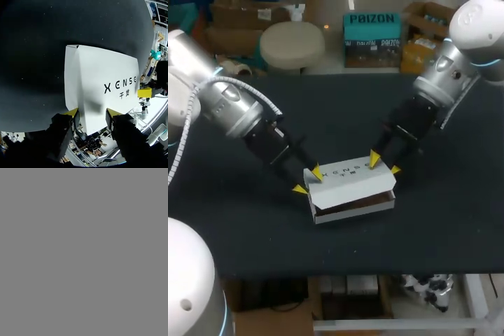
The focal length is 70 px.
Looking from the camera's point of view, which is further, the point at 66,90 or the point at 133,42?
the point at 133,42

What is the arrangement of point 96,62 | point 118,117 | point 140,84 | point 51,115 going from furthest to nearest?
point 140,84
point 51,115
point 96,62
point 118,117

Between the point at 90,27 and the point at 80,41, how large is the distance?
0.035 metres

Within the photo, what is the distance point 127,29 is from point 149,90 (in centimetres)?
18.9

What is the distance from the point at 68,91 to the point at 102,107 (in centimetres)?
6.8

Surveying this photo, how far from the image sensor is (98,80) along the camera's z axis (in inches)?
4.28

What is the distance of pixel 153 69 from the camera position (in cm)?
261.3

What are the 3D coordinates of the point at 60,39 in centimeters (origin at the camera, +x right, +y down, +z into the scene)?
(-3.9, -6.8, 9.7)

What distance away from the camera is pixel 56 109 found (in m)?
0.168

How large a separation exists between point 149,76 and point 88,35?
4.435 meters

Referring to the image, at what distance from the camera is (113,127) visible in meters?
0.071

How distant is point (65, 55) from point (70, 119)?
0.097m

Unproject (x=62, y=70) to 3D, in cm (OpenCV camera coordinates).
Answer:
(-4.0, -2.5, 12.8)

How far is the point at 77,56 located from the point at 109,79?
0.210 ft

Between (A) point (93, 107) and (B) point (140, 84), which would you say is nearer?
(A) point (93, 107)

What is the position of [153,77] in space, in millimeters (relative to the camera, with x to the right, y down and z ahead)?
(3869, -326, 2741)

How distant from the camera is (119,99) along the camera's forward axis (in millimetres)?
138

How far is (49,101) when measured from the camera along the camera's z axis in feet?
0.475

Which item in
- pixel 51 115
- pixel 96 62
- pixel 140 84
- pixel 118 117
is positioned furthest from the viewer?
pixel 140 84

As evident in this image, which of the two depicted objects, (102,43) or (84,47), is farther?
(102,43)

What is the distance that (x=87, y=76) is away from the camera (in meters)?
0.099

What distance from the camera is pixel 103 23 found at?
0.111m

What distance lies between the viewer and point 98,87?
11.0 cm
